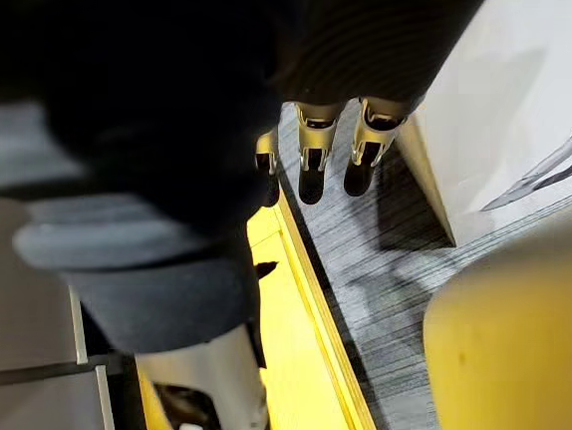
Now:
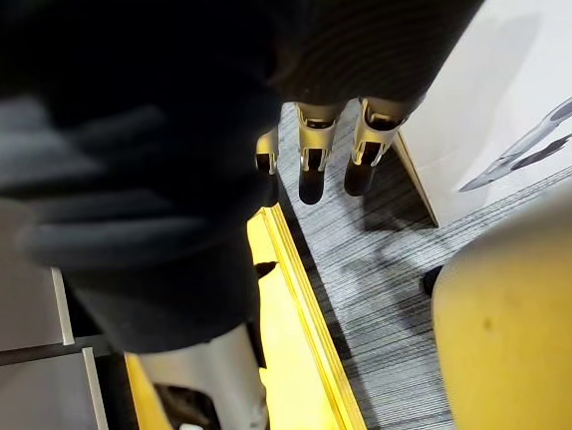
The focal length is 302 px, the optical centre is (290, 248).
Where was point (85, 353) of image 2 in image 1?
[97, 371]
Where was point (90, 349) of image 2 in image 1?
[102, 367]
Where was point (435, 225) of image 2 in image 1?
[453, 245]
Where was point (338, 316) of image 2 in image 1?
[354, 337]
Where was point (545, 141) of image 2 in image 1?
[569, 161]
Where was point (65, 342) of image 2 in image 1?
[79, 361]
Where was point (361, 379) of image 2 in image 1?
[378, 403]
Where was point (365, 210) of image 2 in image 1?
[380, 229]
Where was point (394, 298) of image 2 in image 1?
[411, 319]
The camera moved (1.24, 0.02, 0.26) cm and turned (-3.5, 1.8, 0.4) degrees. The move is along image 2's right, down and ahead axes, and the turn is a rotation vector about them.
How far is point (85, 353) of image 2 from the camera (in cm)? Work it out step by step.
Same point in image 1: (97, 371)
Lens distortion: small
Corrected for the turn = (97, 371) rotated by (3.5, -1.8, -0.4) degrees = (89, 354)
Parallax in x = 89 - 85 = 4 px, too small to triangulate
Depth ~ 85.2 cm
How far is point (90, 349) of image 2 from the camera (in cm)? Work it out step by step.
Same point in image 1: (102, 367)
Lens distortion: small
Corrected for the turn = (102, 367) rotated by (3.5, -1.8, -0.4) degrees = (94, 350)
Parallax in x = 94 - 90 = 4 px, too small to triangulate
Depth ~ 86.0 cm
